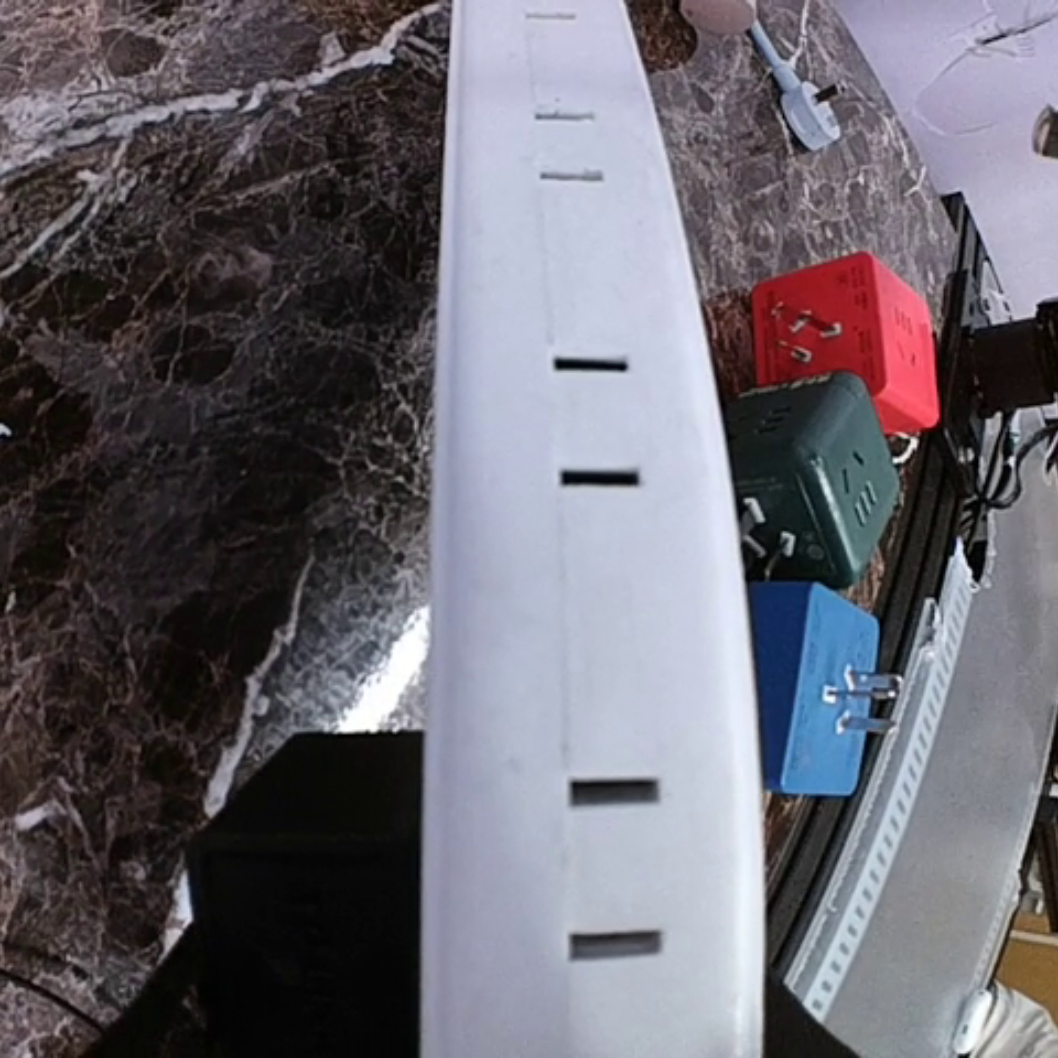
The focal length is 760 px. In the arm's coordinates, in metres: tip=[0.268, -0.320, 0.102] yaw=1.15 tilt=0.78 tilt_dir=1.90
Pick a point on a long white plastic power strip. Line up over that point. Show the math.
Long white plastic power strip: pixel (594, 787)
Going straight down, the gripper lands at: (249, 794)
Gap right in the image ≈ -0.012 m (measured in the arm's xy plane; from this camera angle, the point appears right of the landing spot)
Gap up in the image ≈ 0.030 m
Image right, in the arm's axes = (cos(yaw), sin(yaw)) = (cos(1.15), sin(1.15)) = (0.408, 0.913)
Image up, in the arm's axes = (-sin(yaw), cos(yaw)) = (-0.913, 0.408)
Move = gap right * image right + gap up * image up = -0.012 * (0.408, 0.913) + 0.030 * (-0.913, 0.408) = (-0.032, 0.001) m
Goal = tip + move = (0.268, -0.320) + (-0.032, 0.001) = (0.236, -0.319) m
Distance to move = sqrt((-0.032)^2 + 0.001^2) = 0.032 m
Lined up already (within 0.02 m)? 0.032 >= 0.02, so no
